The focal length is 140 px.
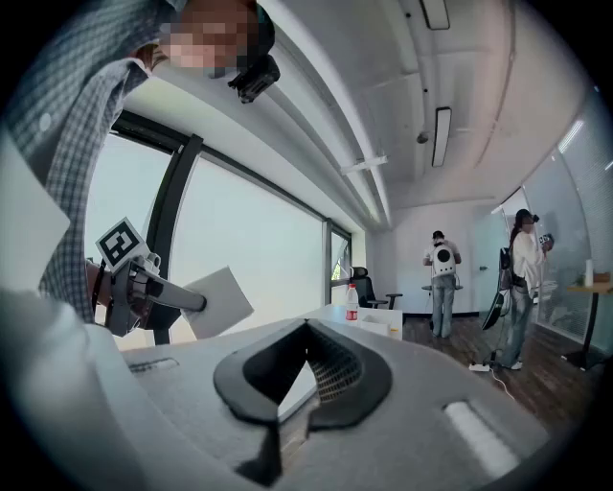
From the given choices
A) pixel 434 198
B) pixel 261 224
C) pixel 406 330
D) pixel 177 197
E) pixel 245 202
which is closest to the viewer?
pixel 177 197

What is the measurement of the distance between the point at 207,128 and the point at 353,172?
3.961 feet

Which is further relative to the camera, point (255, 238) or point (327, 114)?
point (255, 238)

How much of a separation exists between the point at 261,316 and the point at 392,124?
3.135 metres

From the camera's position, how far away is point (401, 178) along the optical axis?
3.033 metres

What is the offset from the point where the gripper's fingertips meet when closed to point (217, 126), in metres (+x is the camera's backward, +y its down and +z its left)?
(-0.470, -0.698, 0.486)

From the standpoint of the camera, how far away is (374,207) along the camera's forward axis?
79.95 inches

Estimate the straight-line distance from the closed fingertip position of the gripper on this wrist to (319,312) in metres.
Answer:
1.000

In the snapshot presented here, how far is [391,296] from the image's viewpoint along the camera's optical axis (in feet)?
5.947

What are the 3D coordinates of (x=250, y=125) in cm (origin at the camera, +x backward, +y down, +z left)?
(-64.5, -67.4, 32.8)

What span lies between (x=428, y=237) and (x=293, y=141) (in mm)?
3328

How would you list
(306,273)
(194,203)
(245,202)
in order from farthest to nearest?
(306,273), (245,202), (194,203)

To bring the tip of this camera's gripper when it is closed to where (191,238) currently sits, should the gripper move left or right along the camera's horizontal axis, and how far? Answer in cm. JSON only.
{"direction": "left", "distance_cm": 67.3}

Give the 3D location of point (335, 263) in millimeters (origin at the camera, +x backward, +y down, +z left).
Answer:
(-2622, 336, -496)

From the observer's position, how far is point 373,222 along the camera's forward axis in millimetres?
2741

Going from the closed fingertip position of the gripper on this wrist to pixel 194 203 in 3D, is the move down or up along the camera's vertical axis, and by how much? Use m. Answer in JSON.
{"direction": "up", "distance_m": 0.300}

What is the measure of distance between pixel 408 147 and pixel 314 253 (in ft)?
8.825

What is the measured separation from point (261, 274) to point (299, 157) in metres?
0.976

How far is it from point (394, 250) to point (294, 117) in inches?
128.39

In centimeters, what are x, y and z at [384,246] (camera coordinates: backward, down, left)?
(-324.1, 4.7, -181.7)

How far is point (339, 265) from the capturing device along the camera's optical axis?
2.728 m

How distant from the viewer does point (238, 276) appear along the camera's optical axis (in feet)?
3.127

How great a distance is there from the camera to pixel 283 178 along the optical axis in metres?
1.106

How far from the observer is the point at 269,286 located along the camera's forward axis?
1.181m

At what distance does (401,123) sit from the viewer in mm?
1682

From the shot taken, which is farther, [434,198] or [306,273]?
[434,198]

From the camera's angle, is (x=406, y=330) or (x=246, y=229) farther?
(x=406, y=330)
